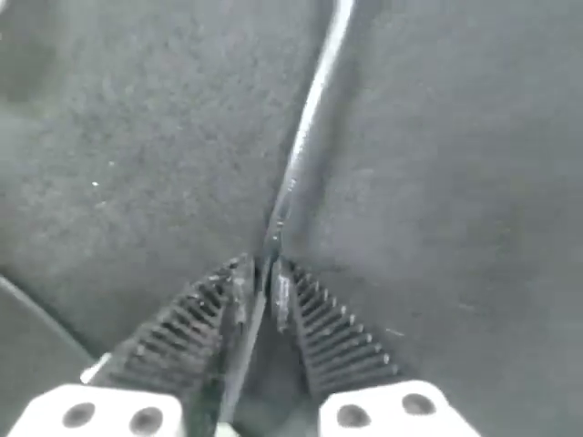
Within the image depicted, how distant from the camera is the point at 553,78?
122 mm

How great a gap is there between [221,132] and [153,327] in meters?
0.058

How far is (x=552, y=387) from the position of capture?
0.157 metres

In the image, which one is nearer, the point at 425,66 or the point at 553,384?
the point at 425,66

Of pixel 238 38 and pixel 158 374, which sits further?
pixel 238 38

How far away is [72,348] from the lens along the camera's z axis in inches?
5.57

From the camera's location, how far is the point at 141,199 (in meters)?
0.128

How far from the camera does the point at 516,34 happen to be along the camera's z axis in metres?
0.117

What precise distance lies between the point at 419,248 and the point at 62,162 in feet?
0.377

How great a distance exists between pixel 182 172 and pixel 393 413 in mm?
89

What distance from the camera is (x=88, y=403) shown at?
2.90 inches

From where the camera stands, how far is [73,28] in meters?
0.112

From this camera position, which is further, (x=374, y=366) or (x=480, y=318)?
(x=480, y=318)

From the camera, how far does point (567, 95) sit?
0.124m

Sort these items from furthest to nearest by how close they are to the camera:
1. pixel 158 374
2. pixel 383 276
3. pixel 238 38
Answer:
pixel 383 276 → pixel 238 38 → pixel 158 374

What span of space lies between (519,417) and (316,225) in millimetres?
113

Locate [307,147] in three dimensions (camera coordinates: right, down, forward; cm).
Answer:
(0.2, -2.2, 12.5)

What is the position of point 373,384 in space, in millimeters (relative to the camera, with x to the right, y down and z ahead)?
(15, 34, 83)

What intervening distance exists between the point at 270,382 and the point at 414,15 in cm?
12.6

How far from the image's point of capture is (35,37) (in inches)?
4.43

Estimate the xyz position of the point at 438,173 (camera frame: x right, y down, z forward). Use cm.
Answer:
(4.4, -1.4, 13.0)

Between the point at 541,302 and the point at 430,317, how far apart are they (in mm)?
40

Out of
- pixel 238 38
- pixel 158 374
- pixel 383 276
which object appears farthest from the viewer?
pixel 383 276
